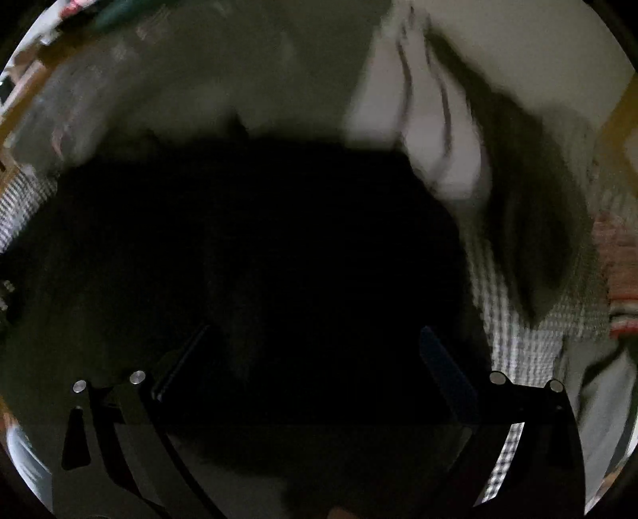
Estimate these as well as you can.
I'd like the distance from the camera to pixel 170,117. 7.7 inches
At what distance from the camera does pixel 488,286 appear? 9.5 inches
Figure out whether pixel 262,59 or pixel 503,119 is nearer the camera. pixel 262,59
